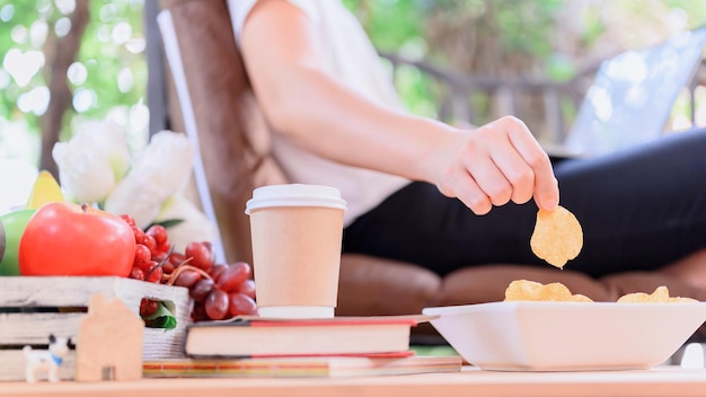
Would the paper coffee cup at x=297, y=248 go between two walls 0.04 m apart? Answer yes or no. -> no
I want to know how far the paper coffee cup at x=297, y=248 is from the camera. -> Looks like 117.5 cm.
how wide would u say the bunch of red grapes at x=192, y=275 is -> 9.7 cm
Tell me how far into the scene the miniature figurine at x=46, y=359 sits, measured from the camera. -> 101.5 cm.
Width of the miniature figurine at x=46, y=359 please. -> It's about 3.5 cm across.
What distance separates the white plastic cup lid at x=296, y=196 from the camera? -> About 117.0 cm.
